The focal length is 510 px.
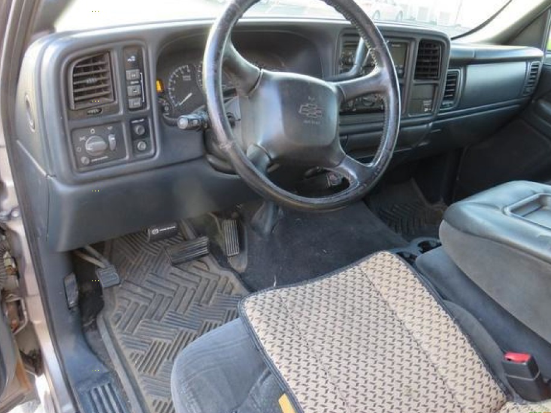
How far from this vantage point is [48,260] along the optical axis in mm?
1475

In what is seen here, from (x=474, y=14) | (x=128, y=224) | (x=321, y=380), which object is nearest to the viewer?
(x=321, y=380)

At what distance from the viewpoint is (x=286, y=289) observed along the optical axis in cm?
111

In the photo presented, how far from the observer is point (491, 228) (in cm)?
108

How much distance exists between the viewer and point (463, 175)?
2651mm

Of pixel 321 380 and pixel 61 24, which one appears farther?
pixel 61 24

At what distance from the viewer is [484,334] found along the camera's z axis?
1.03 m

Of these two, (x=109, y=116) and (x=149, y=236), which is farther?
(x=149, y=236)

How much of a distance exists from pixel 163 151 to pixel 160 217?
0.85ft

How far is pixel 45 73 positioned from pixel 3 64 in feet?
0.63

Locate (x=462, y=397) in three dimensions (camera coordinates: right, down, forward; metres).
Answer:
(0.34, 0.34, 0.91)

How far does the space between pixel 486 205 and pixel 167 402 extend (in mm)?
1025

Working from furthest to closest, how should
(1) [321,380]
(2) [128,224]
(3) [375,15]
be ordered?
(3) [375,15] > (2) [128,224] > (1) [321,380]

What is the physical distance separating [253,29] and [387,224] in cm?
127

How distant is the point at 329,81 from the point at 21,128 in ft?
2.63

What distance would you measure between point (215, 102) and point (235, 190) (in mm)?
619

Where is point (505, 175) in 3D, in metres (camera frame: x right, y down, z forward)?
(1.14, -0.16, 2.52)

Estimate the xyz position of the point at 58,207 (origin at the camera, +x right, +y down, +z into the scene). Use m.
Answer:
(-0.54, 0.00, 1.26)

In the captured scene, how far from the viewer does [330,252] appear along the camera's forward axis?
2.03m

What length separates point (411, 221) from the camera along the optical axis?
2.50 metres

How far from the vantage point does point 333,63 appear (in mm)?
1607

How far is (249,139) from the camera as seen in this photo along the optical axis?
122 cm

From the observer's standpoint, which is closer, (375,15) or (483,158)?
(375,15)
